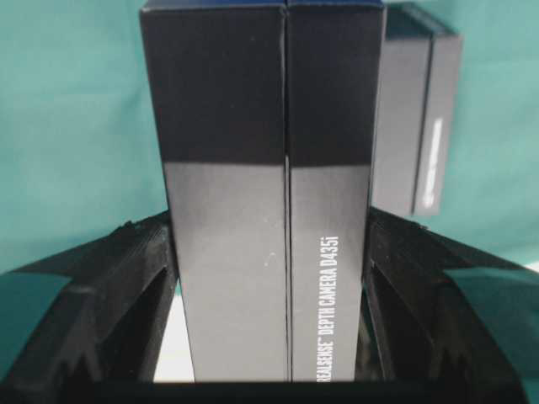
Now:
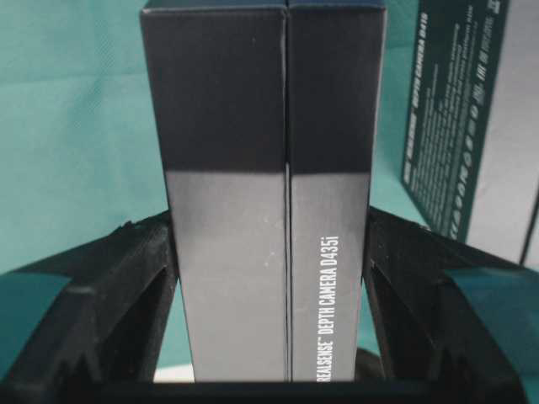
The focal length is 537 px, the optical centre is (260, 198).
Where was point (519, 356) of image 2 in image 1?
on the gripper
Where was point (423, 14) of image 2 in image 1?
hidden
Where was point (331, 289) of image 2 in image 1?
moved
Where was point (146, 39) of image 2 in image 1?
moved
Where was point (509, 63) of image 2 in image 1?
[382, 84]
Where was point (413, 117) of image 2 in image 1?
hidden
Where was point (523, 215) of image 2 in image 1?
[406, 182]
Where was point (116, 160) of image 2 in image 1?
[144, 144]
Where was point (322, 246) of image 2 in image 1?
moved
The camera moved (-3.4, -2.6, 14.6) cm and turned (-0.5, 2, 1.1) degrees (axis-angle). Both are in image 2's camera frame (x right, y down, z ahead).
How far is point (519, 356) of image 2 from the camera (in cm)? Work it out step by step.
Match in image 1: it moves with the camera, so can't triangulate
Estimated depth ≈ 8.8 cm
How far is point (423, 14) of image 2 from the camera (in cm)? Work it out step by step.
Match in image 1: hidden, so can't triangulate
Estimated depth ≈ 28.5 cm
